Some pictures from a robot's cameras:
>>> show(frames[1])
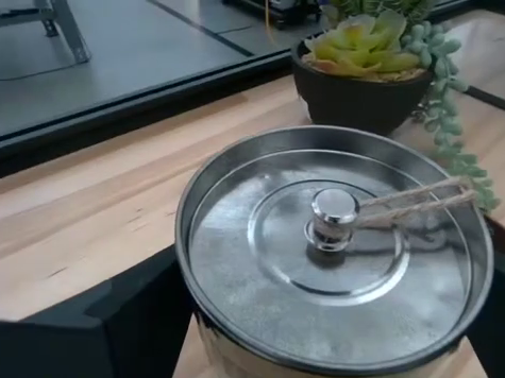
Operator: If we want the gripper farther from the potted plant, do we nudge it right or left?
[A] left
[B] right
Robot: A
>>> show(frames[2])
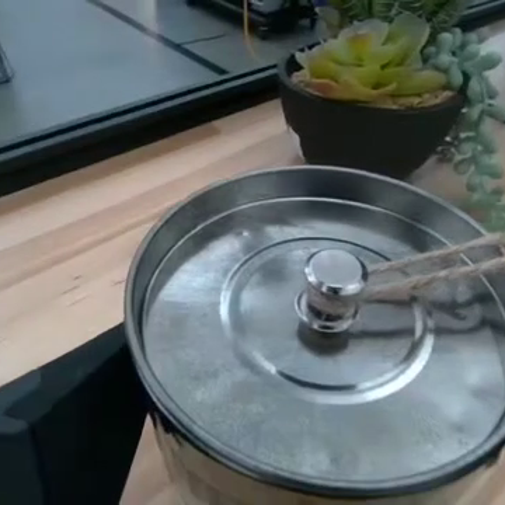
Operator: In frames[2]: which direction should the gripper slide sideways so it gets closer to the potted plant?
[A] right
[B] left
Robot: A
